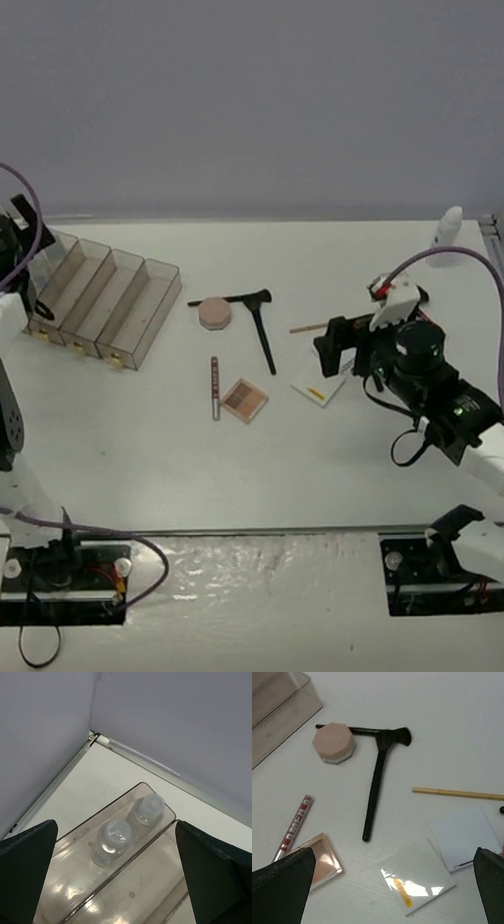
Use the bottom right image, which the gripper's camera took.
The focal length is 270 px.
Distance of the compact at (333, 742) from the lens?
42.9 centimeters
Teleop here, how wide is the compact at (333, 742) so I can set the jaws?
6.4 centimeters
